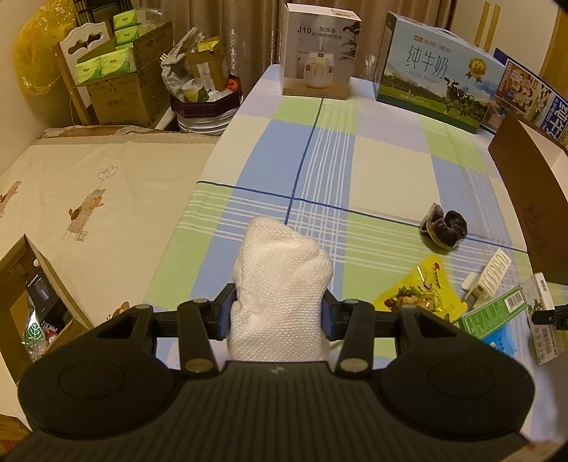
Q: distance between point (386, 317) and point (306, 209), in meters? Estimated: 0.233m.
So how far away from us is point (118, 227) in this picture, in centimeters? About 60.7cm.
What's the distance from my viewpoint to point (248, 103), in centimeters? About 46.0cm from the camera.
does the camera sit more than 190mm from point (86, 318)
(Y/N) Y
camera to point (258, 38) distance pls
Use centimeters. 120.8cm from the camera.
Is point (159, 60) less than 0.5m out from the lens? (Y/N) N
